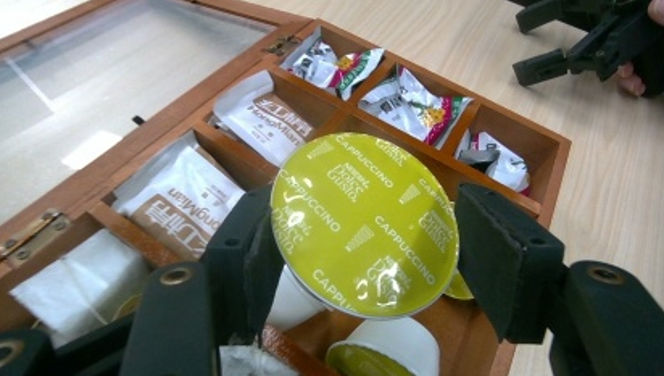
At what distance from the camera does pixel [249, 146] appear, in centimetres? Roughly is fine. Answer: 19 centimetres.
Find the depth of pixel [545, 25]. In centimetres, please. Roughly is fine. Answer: 40 centimetres.
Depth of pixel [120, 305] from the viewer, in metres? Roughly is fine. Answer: 0.15 metres.
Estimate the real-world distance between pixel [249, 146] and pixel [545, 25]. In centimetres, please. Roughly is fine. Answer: 39 centimetres.
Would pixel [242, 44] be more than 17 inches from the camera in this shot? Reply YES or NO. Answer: NO.
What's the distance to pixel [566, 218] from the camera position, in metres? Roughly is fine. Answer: 0.25 metres.
